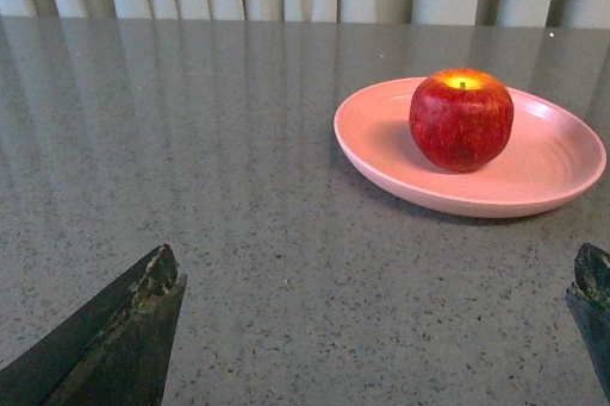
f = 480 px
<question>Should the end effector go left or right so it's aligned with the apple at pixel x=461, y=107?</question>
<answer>right</answer>
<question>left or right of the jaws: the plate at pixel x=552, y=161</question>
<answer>right</answer>
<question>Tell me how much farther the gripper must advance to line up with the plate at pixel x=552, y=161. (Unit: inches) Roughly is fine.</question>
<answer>9 in</answer>
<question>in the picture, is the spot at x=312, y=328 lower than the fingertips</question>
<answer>yes</answer>
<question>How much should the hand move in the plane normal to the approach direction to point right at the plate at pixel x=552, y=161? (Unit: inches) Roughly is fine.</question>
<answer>6 in to the right and 5 in down</answer>
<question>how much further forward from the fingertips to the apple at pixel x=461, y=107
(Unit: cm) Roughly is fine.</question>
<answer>20 cm</answer>
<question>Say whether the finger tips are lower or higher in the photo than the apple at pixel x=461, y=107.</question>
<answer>lower</answer>
